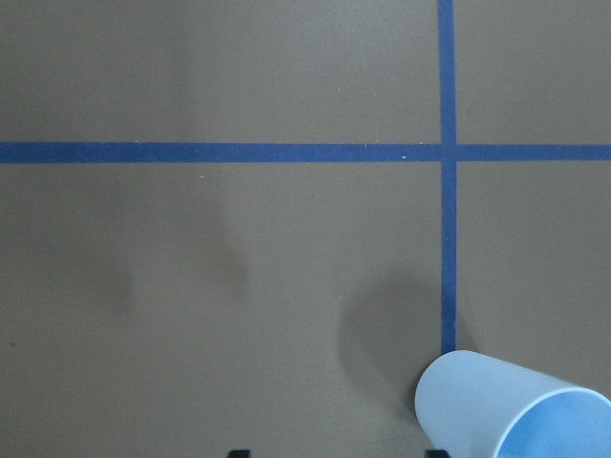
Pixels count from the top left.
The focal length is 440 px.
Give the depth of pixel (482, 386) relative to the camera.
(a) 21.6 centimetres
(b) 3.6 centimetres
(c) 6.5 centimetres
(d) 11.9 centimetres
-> (a) 21.6 centimetres
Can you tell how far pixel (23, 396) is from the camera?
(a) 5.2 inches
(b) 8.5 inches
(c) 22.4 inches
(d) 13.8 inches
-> (b) 8.5 inches
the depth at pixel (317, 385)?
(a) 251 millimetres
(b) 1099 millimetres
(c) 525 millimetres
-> (a) 251 millimetres
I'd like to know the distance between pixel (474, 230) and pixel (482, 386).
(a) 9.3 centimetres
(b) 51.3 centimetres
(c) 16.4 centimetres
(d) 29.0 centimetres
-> (a) 9.3 centimetres
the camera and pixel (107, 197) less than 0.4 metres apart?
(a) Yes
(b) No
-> (a) Yes
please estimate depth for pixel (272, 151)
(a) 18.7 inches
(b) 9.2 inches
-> (b) 9.2 inches
